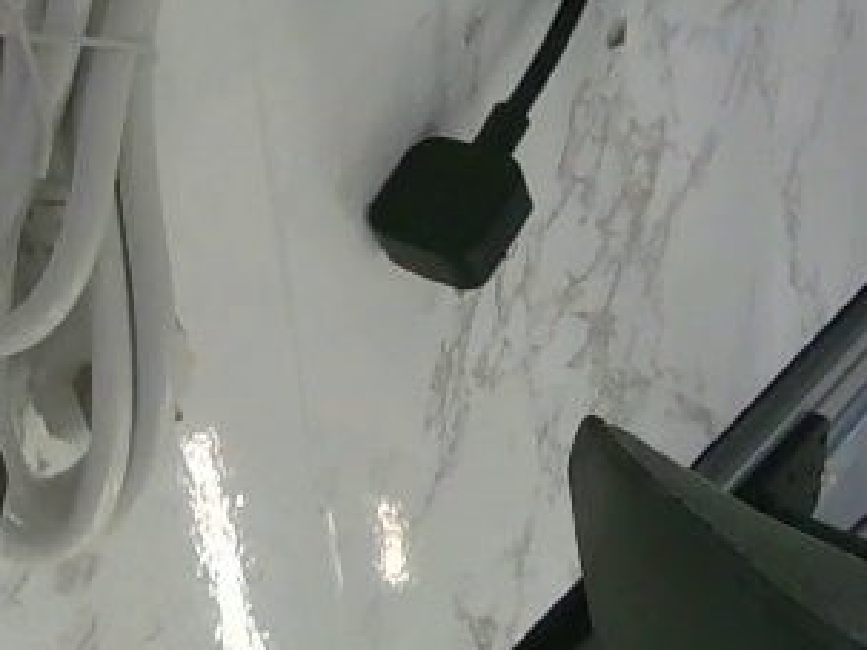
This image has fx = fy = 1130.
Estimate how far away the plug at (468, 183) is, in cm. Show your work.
True size ≈ 5.3 cm
Endpoints: (411, 270), (515, 113)
Apparent size = √((515 - 411)² + (270 - 113)²) = 188 px
Depth = focal length × true size / apparent size = 1130 × 5.3 / 188 = 31.9 cm
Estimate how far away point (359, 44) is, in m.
0.29
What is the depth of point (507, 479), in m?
0.41
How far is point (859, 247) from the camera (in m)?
0.62
